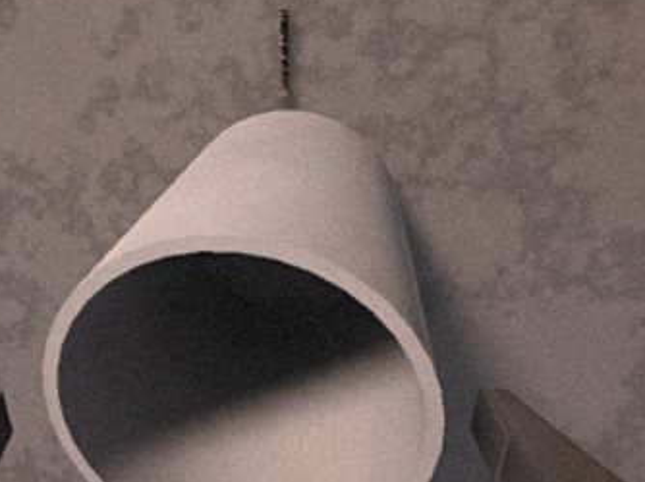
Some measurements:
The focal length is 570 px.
Query: Does the bolt lie closer than 2.8 inches to the tips of the claw? Return a boolean.
Result: False
Query: left or right for the point at column 323, row 413
Result: Right
Query: From the gripper's perspective, how far above or below its aim is the point at column 323, row 413 in inches?
Result: 0.8 inches down
